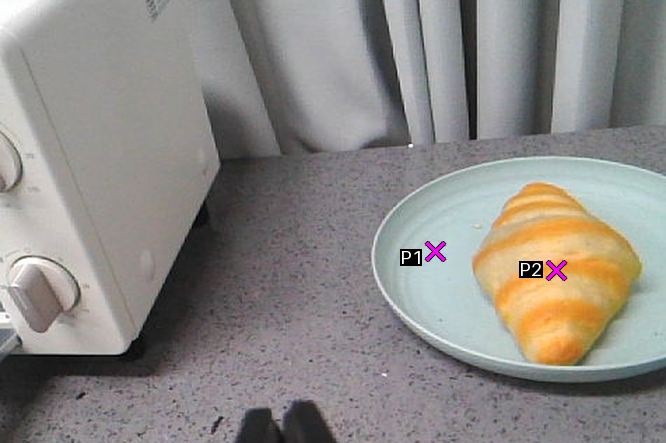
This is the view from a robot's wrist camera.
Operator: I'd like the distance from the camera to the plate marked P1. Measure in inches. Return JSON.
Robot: {"result_in": 17.5}
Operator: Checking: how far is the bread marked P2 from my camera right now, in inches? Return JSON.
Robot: {"result_in": 13.7}
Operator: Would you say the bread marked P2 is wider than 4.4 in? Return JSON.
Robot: {"result": false}
